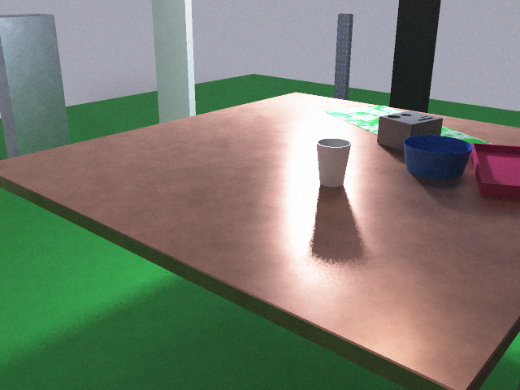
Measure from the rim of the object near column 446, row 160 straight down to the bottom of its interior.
57 mm

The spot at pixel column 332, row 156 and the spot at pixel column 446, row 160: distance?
248 mm

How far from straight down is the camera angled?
69°

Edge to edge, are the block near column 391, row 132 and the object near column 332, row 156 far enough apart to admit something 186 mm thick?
Yep

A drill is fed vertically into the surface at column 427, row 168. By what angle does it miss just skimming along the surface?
13°

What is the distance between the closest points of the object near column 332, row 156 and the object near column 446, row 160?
149 mm

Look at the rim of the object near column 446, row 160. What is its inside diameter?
142 mm

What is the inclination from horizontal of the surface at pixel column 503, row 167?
0°

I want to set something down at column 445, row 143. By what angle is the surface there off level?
80°

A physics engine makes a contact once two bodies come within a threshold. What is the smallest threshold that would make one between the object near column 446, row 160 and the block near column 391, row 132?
58 mm

